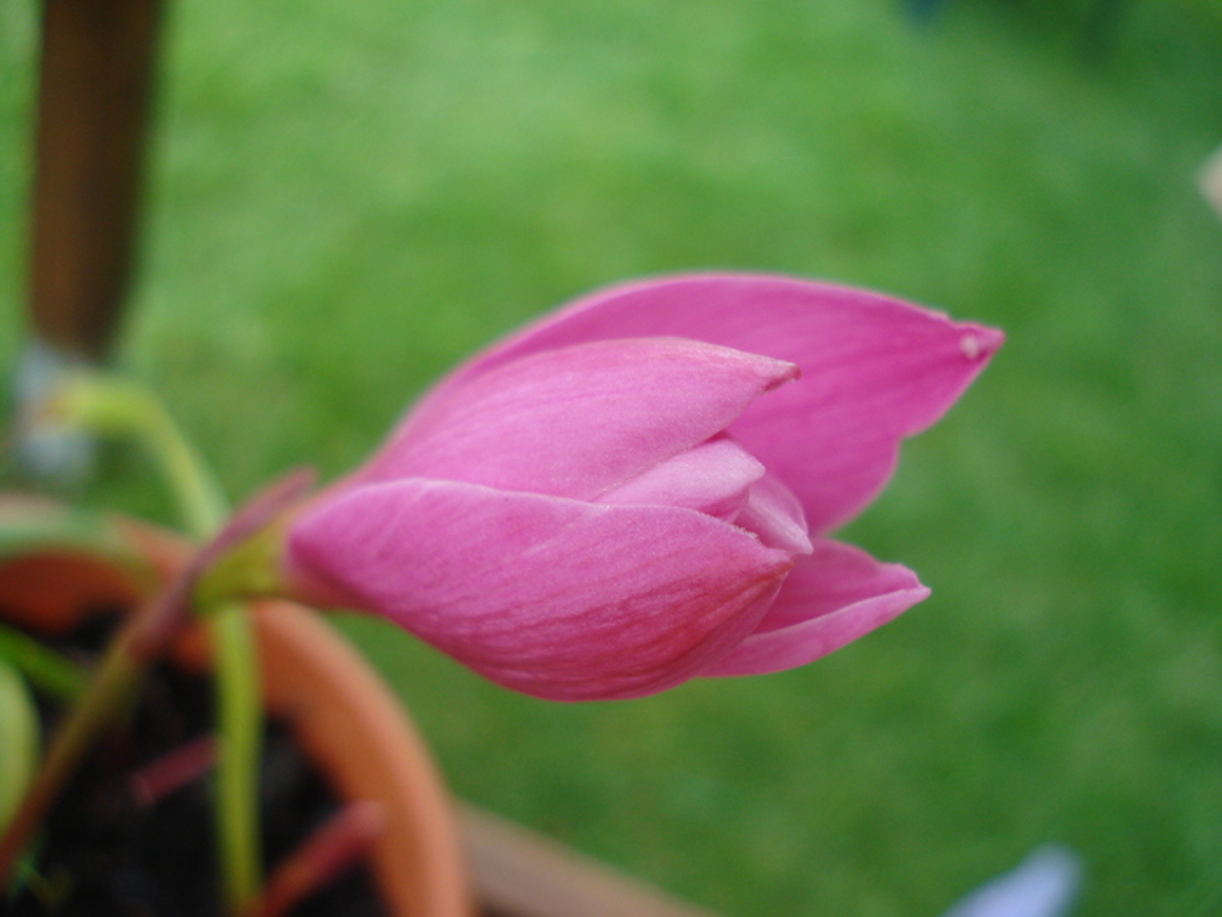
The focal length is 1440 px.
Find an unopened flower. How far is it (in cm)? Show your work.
Position in the image: (646, 486)
Endpoints: (295, 591), (997, 344)
Size in the image = sqrt((997 - 295)^2 + (591 - 344)^2) = 744 px
Physical size: about 5.7 cm
Distance from the camera = focal length * physical size / size in the image = 1440 * 5.7 / 744 = 11.0 cm
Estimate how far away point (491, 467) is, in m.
0.110
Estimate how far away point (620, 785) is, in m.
0.264
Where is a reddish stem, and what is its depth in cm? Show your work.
Position in the image: (173, 771)
Endpoints: (133, 795), (215, 744)
Size in the image = sqrt((215 - 133)^2 + (795 - 744)^2) = 97 px
Physical size: about 1.2 cm
Distance from the camera = focal length * physical size / size in the image = 1440 * 1.2 / 97 = 17.8 cm
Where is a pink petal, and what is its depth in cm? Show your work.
Position in the image: (800, 327)
Endpoints: (459, 369), (952, 400)
Size in the image = sqrt((952 - 459)^2 + (400 - 369)^2) = 494 px
Physical size: about 4.0 cm
Distance from the camera = focal length * physical size / size in the image = 1440 * 4.0 / 494 = 11.7 cm
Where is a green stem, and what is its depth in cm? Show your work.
Position in the image: (222, 617)
Endpoints: (138, 386), (259, 895)
Size in the image = sqrt((259 - 138)^2 + (895 - 386)^2) = 523 px
Physical size: about 5.7 cm
Distance from the camera = focal length * physical size / size in the image = 1440 * 5.7 / 523 = 15.7 cm
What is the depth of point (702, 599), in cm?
10.2
